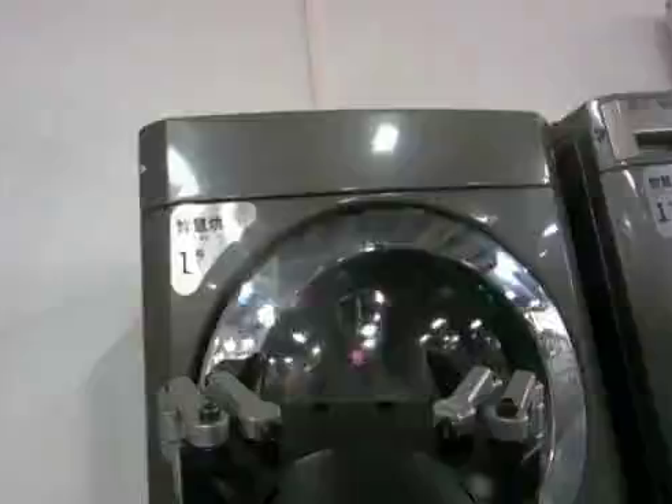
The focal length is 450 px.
Operator: Kindly provide the distance between the surface at (236, 218) and the surface at (11, 69). Give it in m. No need to be exact.
Robot: 1.3 m or so.
Operator: What is the depth value of the surface at (563, 237) in m? No need to be exact.
Robot: It's 0.7 m away.
Operator: need distance the surface at (563, 237) to the surface at (501, 103)
Give it in m. No need to be exact.
Robot: 1.1 m or so.
Operator: Is it the surface at (49, 21) or the surface at (236, 218) that's farther from the camera?
Robot: The surface at (49, 21) is deeper.
Operator: Distance of the surface at (11, 69) from the lens in m? No need to be exact.
Robot: Maybe 1.4 m.
Operator: What distance is the surface at (210, 45) from the camera at in m? No need to be exact.
Robot: That's 1.5 m.
Operator: How far is the surface at (501, 103) from where the picture was taken in m? No need to be exact.
Robot: Roughly 1.7 m from the viewpoint.
Operator: From where this photo was taken, how far away is the surface at (210, 126) in m? No need to be exact.
Robot: Its depth is about 0.7 m.
